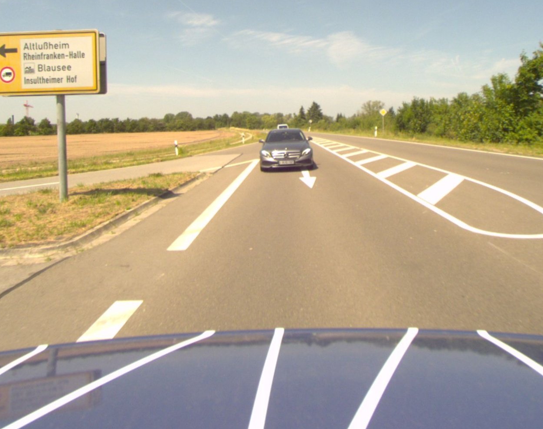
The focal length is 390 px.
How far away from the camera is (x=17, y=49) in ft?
24.4

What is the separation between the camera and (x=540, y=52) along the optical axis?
22.0 meters

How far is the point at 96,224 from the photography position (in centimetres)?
701

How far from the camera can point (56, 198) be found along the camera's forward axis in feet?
32.9

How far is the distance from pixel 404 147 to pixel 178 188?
52.4 feet

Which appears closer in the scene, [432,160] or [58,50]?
[58,50]

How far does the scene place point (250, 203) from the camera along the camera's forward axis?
8842 mm

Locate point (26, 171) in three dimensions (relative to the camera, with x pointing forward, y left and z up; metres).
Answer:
(19.69, 12.05, 2.19)

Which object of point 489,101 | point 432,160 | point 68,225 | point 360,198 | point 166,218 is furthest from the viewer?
point 489,101

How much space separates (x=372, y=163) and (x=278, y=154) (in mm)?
3689

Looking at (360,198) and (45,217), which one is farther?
(360,198)

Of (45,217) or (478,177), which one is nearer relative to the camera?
(45,217)

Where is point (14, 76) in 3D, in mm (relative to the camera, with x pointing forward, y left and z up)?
(7552, 5112, 2723)

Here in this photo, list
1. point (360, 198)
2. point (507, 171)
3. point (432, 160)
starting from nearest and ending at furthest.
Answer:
point (360, 198) → point (507, 171) → point (432, 160)

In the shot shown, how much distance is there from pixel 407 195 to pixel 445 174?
3613 mm

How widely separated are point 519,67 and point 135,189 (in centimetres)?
2426

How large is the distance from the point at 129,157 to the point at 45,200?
20871 mm

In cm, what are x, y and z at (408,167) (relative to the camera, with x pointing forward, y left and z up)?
(1361, -478, 165)

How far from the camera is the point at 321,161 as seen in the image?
17.4 m

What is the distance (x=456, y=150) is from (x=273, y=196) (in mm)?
13398

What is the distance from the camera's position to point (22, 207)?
8913 millimetres

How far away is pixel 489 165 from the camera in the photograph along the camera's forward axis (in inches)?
519

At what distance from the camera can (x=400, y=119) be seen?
1656 inches
